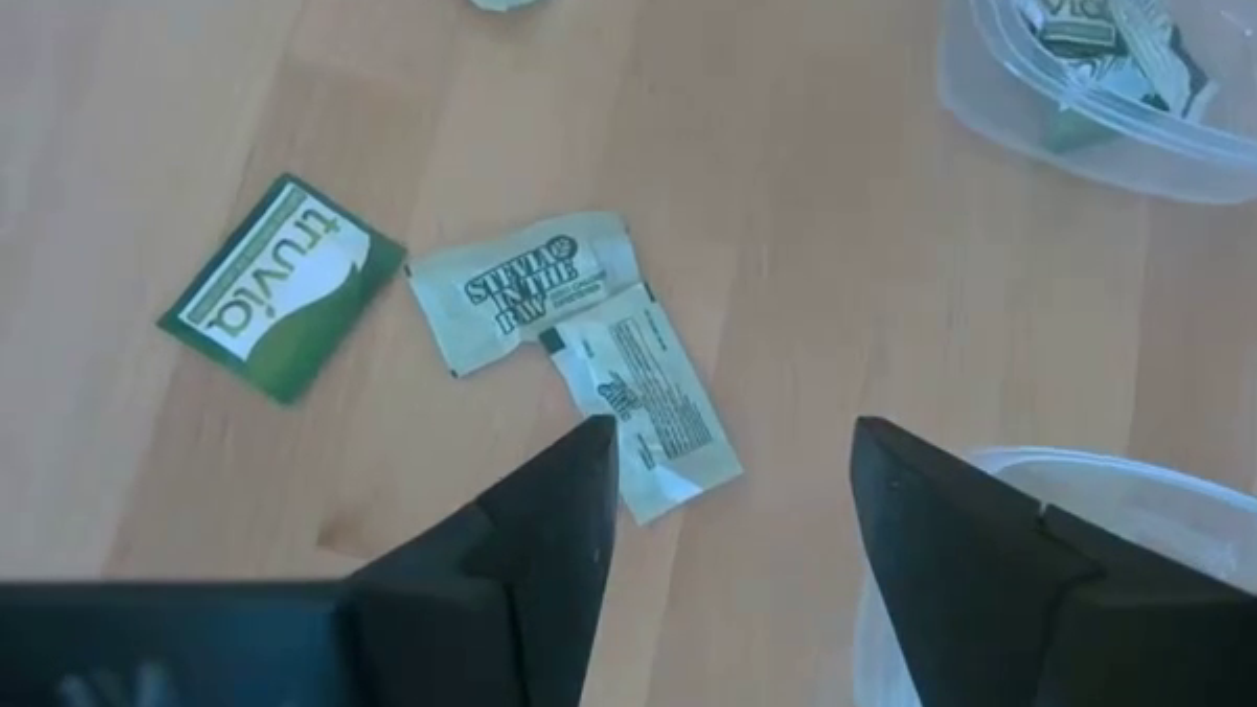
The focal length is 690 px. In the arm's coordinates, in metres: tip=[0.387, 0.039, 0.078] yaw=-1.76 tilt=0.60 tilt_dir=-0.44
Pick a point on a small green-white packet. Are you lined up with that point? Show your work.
Small green-white packet: at (266, 310)
Spot straight below the gripper: (657, 483)
Gap right in the image ≈ -0.106 m
Gap up in the image ≈ 0.044 m
Image right, in the arm's axes = (cos(yaw), sin(yaw)) = (cos(-1.76), sin(-1.76)) = (-0.188, -0.982)
Image up, in the arm's axes = (-sin(yaw), cos(yaw)) = (0.982, -0.188)
Move = gap right × image right + gap up × image up = -0.106 × (-0.188, -0.982) + 0.044 × (0.982, -0.188) = (0.063, 0.096) m
New position = tip + move = (0.387, 0.039) + (0.063, 0.096) = (0.450, 0.135) m
Length of the move = √(0.063² + 0.096²) = 0.115 m
Lined up (within 0.02 m)? 0.115 ≥ 0.02, so no
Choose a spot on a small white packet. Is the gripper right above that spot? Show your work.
Small white packet: at (615, 350)
Spot straight below the gripper: (657, 483)
Gap right in the image ≈ -0.013 m
Gap up in the image ≈ 0.037 m
Image right, in the arm's axes = (cos(yaw), sin(yaw)) = (cos(-1.76), sin(-1.76)) = (-0.188, -0.982)
Image up, in the arm's axes = (-sin(yaw), cos(yaw)) = (0.982, -0.188)
Move = gap right × image right + gap up × image up = -0.013 × (-0.188, -0.982) + 0.037 × (0.982, -0.188) = (0.039, 0.006) m
New position = tip + move = (0.387, 0.039) + (0.039, 0.006) = (0.426, 0.045) m
Length of the move = √(0.039² + 0.006²) = 0.039 m
Lined up (within 0.02 m)? 0.039 ≥ 0.02, so no
